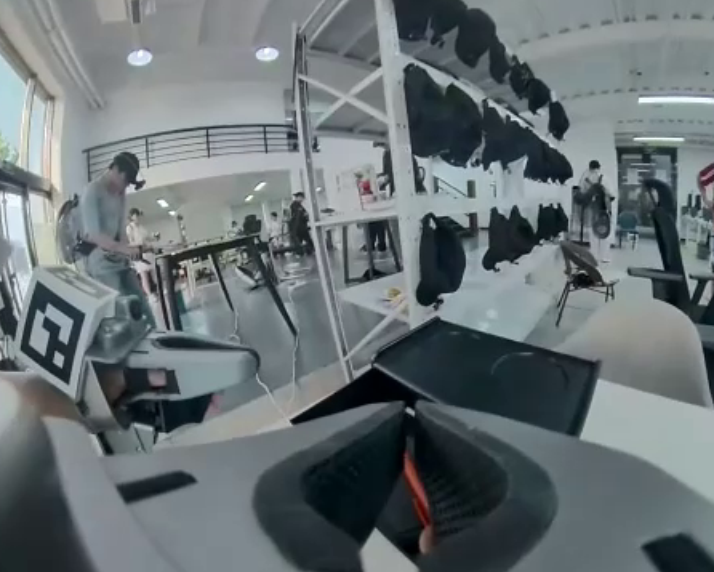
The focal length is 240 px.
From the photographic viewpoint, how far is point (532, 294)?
1.81 m

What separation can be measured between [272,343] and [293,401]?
673 millimetres

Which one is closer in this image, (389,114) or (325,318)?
(389,114)

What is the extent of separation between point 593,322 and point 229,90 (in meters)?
7.05

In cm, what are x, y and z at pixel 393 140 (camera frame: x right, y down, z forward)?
(7.9, -37.2, 55.6)

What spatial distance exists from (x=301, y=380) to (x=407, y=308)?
2.601 feet

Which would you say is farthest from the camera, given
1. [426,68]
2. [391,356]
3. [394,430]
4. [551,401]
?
[426,68]

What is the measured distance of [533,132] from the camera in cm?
88.8

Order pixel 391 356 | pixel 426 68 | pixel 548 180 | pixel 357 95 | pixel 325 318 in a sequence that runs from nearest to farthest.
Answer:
pixel 391 356
pixel 426 68
pixel 357 95
pixel 548 180
pixel 325 318

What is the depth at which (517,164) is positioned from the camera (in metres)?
0.93

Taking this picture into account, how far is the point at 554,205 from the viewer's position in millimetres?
1321

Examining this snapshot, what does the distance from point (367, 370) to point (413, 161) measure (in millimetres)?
546

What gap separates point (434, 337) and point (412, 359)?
0.06m

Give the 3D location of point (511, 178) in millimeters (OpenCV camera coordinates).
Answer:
(729, -534, 957)

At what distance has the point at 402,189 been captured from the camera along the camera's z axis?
58.2 cm

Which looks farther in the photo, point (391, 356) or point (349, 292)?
point (349, 292)

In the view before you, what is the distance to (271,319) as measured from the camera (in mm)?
2130

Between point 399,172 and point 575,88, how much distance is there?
4.27m

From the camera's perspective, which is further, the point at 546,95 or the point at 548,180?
the point at 548,180

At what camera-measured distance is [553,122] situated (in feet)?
3.87

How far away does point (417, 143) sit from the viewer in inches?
22.29

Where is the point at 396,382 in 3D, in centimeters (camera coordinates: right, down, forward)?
(4.3, 11.3, 27.0)

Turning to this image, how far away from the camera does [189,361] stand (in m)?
0.17
